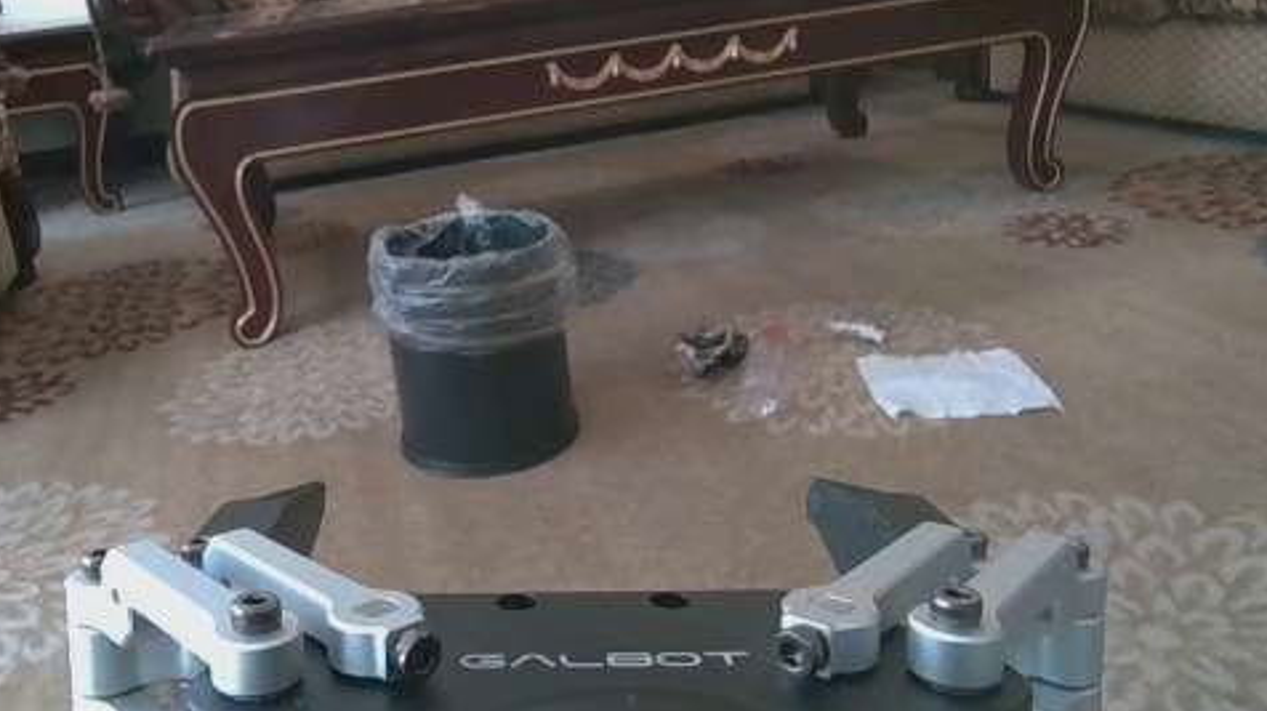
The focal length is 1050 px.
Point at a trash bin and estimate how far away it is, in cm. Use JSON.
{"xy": [472, 286], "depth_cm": 116.1}
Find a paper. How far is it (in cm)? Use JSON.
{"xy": [964, 382], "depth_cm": 131.2}
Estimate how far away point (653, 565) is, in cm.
101.7
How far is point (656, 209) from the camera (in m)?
2.263
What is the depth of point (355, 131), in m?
1.637
